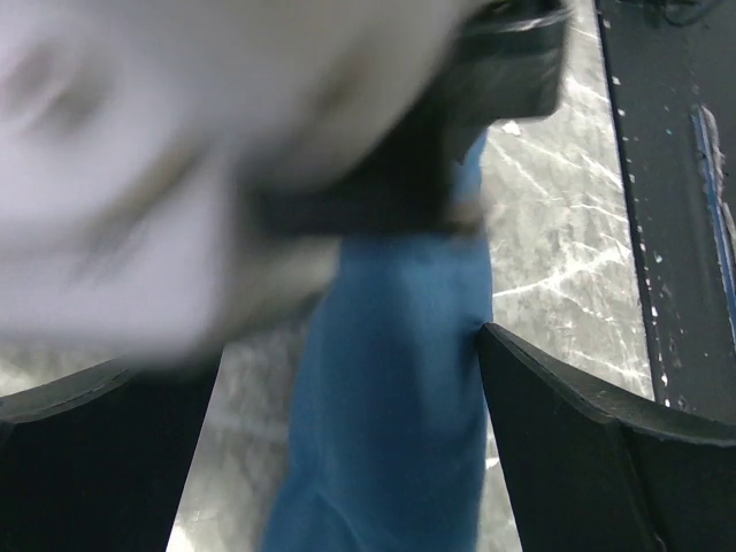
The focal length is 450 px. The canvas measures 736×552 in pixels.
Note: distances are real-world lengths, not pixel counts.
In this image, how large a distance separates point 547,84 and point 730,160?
29.7cm

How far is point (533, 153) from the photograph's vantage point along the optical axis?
0.820 ft

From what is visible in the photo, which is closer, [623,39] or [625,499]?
[625,499]

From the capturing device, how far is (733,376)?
26.8 centimetres

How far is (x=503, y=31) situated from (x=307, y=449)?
14.7cm

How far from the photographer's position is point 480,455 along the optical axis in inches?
5.89

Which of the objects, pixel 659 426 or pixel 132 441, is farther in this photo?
pixel 132 441

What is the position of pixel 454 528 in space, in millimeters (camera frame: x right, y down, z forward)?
(29, 82, 146)

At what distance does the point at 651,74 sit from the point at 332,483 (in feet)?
1.004

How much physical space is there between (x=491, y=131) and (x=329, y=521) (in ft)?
0.668

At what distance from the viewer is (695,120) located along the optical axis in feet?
0.937

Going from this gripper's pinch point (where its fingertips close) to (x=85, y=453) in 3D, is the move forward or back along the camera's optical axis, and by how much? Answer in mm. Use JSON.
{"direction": "back", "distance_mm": 70}

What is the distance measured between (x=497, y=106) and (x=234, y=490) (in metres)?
0.177

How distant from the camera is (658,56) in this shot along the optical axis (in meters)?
0.286

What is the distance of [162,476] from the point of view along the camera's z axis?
109 millimetres

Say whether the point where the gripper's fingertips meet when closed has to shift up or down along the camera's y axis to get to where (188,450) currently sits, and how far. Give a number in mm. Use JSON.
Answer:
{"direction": "down", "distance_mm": 30}

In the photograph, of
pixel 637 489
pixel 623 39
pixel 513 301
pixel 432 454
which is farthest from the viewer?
pixel 623 39

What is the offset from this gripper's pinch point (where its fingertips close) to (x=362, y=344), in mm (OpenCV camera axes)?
(5, 4, 2)

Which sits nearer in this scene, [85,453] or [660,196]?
[85,453]

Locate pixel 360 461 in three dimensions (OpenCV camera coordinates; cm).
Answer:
(-0.2, 6.0, 14.7)

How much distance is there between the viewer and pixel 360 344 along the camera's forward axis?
15.2 cm

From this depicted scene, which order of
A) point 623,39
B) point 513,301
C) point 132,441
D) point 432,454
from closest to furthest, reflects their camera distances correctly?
point 132,441
point 432,454
point 513,301
point 623,39

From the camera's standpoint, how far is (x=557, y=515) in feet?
0.290

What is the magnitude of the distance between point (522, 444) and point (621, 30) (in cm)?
28.9

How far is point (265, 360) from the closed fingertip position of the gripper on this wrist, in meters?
0.062

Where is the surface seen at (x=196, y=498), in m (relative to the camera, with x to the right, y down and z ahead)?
(-0.069, 0.089, 0.181)

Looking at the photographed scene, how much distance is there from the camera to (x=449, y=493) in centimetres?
14.5
